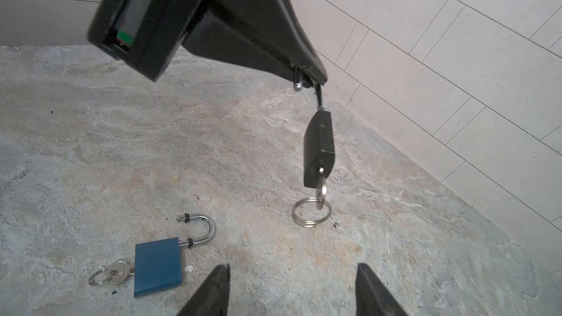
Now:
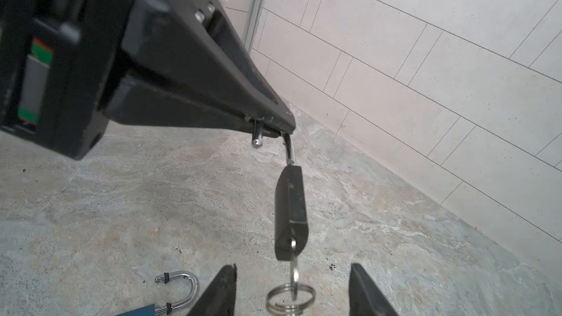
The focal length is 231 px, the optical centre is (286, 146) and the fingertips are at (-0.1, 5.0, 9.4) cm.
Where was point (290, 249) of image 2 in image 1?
[318, 174]
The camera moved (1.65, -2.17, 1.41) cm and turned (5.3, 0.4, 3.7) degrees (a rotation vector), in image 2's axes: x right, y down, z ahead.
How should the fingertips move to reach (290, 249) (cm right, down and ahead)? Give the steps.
In image 1: (318, 174)
Lens distortion: small, but non-square pixels can throw off triangulation
Estimated depth ≈ 9.5 cm
Right of the camera ≈ 0.2 cm
Down from the camera ≈ 3.9 cm
Offset = (right, down, depth) - fingertips = (0.2, 3.9, 9.5) - (-0.1, 5.0, 9.4) = (0.3, -1.1, 0.1) cm
Between the fingers? maybe
